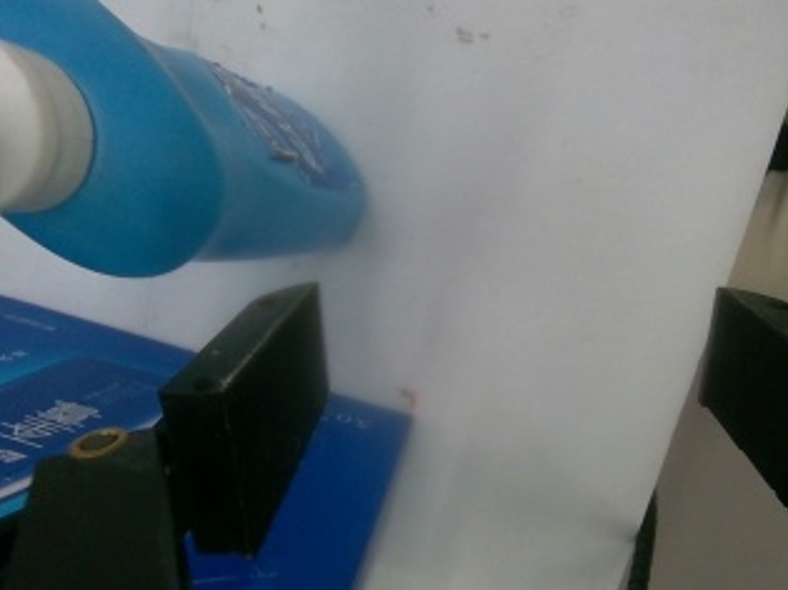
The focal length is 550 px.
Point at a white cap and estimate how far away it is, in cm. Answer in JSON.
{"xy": [8, 111], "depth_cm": 9.3}
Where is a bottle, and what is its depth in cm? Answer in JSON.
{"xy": [146, 158], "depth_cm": 11.5}
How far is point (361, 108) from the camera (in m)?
0.27
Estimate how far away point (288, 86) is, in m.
0.27
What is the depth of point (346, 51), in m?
0.27
